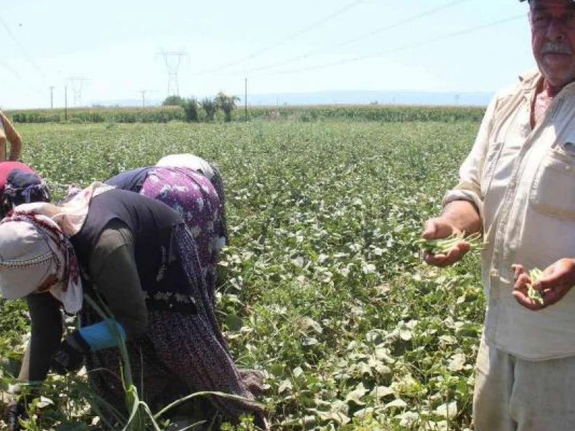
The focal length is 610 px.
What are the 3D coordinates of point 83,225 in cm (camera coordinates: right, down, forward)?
(-77, 4, 234)

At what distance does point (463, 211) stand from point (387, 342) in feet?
5.53

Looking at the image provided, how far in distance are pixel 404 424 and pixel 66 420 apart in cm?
138

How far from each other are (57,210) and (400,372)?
6.22 ft

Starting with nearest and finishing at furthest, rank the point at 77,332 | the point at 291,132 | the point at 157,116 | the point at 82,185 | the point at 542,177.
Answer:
the point at 542,177
the point at 77,332
the point at 82,185
the point at 291,132
the point at 157,116

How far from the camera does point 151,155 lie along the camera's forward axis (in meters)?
13.2

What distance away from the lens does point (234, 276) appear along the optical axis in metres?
4.55

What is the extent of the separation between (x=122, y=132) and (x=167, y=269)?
23728 millimetres

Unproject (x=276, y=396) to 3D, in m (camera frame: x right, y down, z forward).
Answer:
(-0.06, 0.89, 3.02)

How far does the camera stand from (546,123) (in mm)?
1683

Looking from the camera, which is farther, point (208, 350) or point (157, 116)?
point (157, 116)

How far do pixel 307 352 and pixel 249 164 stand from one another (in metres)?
7.98

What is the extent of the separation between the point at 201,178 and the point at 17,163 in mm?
1071

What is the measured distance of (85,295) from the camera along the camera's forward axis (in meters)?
2.41

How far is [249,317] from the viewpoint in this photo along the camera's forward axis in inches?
153

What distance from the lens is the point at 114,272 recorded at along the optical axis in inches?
91.0

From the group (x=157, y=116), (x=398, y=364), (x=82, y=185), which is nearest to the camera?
(x=398, y=364)

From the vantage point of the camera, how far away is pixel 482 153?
197 centimetres

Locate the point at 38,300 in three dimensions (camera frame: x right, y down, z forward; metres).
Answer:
(-0.97, 0.33, 2.43)

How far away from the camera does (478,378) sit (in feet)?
6.63

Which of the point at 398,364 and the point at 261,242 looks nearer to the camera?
the point at 398,364

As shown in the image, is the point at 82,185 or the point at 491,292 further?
the point at 82,185

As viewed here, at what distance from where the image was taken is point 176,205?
3.34 m
